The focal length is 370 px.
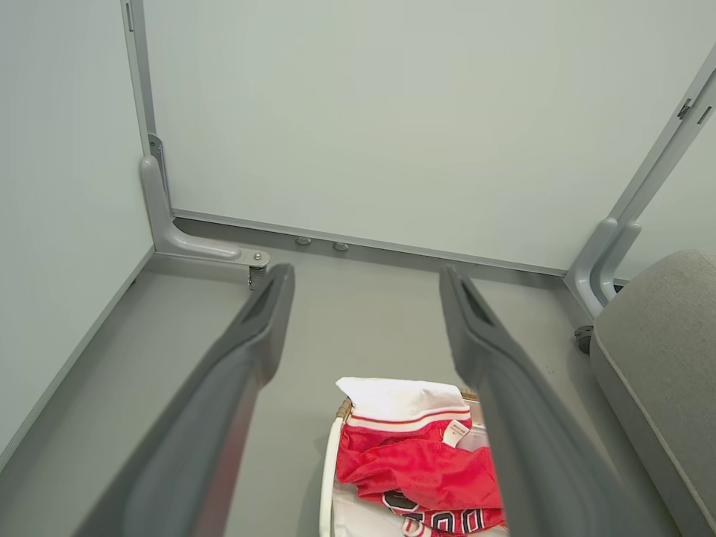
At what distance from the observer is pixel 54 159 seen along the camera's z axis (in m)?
0.384

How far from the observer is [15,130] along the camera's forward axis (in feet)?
1.066

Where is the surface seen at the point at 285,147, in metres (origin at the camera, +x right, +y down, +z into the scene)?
(-0.139, -0.234, 0.691)

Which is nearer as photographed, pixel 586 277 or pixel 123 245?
pixel 123 245

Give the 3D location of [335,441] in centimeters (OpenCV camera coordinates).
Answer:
(-2.3, 17.8, 37.7)

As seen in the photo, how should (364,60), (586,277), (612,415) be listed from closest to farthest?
1. (364,60)
2. (612,415)
3. (586,277)

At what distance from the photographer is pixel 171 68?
600mm

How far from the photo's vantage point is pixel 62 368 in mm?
460

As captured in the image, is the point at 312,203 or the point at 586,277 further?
the point at 586,277

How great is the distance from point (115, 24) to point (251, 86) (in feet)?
0.729

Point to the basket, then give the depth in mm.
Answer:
[328, 476], 358 mm

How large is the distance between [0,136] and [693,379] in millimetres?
845

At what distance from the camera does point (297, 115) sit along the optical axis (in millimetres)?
654

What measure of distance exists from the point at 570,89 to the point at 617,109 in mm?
107

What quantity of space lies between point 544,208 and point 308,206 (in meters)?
0.509

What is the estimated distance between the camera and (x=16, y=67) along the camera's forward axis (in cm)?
31.1

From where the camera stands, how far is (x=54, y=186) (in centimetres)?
39.2

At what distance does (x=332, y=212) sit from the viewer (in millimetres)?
780
